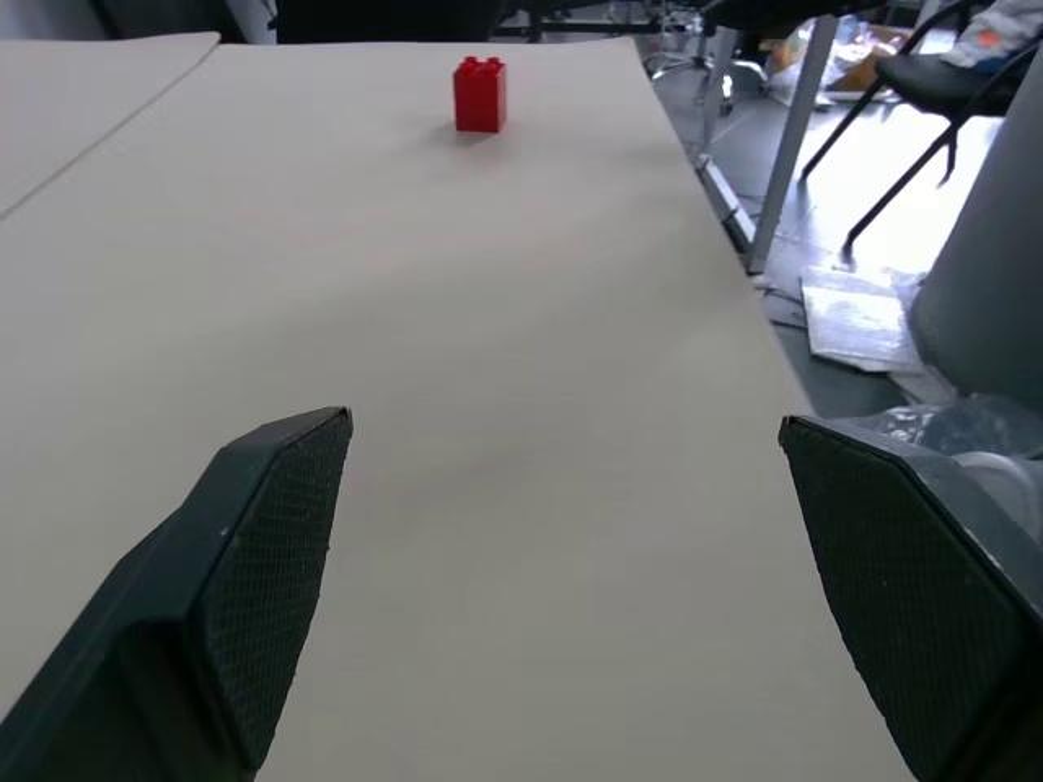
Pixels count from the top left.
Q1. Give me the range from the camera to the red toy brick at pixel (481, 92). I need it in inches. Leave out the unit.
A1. 18

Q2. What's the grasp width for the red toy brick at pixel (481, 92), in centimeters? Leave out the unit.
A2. 4

